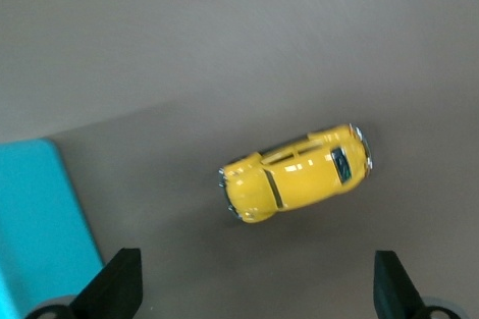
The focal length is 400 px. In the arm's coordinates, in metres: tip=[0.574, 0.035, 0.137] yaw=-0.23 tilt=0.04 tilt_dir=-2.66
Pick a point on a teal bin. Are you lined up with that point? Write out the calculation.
Teal bin: at (12, 227)
Going straight down, the gripper lands at: (273, 185)
Error right in the picture ~ -0.152 m
Error up in the picture ~ -0.011 m
Picture right, in the arm's axes = (cos(yaw), sin(yaw)) = (cos(-0.23), sin(-0.23)) = (0.974, -0.228)
Picture up, in the arm's axes = (-sin(yaw), cos(yaw)) = (0.228, 0.974)
Move = error right * picture right + error up * picture up = -0.152 * (0.974, -0.228) + (-0.011) * (0.228, 0.974) = (-0.151, 0.024) m
New position = tip + move = (0.574, 0.035) + (-0.151, 0.024) = (0.423, 0.059) m
Distance to move = sqrt((-0.151)**2 + 0.024**2) = 0.153 m
Lined up (within 0.02 m)? 0.153 >= 0.02, so no
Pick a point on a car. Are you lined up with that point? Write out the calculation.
Car: at (295, 173)
Going straight down, the gripper lands at: (273, 185)
Error right in the picture ~ 0.015 m
Error up in the picture ~ 0.008 m
Picture right, in the arm's axes = (cos(yaw), sin(yaw)) = (cos(-0.23), sin(-0.23)) = (0.974, -0.228)
Picture up, in the arm's axes = (-sin(yaw), cos(yaw)) = (0.228, 0.974)
Move = error right * picture right + error up * picture up = 0.015 * (0.974, -0.228) + 0.008 * (0.228, 0.974) = (0.016, 0.004) m
New position = tip + move = (0.574, 0.035) + (0.016, 0.004) = (0.590, 0.039) m
Distance to move = sqrt(0.016**2 + 0.004**2) = 0.016 m
Lined up (within 0.02 m)? 0.016 < 0.02, so yes
